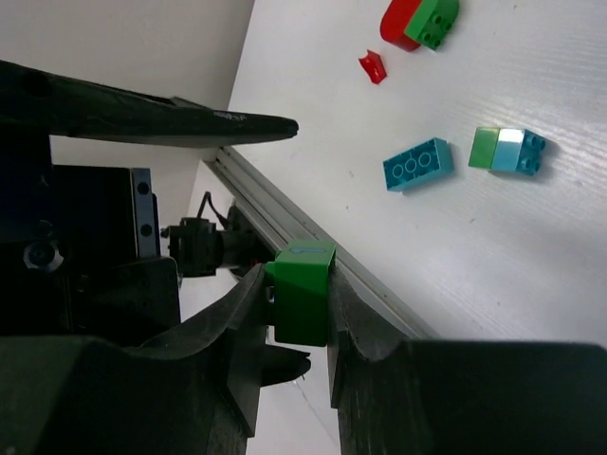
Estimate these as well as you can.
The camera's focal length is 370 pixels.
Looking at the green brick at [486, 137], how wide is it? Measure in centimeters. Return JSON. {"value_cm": 2}
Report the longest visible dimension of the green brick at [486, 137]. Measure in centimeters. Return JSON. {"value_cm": 3}
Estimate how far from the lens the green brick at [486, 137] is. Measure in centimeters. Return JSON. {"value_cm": 29}
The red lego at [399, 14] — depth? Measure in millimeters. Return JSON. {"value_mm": 358}
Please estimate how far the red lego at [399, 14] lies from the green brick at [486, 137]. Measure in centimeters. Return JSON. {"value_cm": 16}
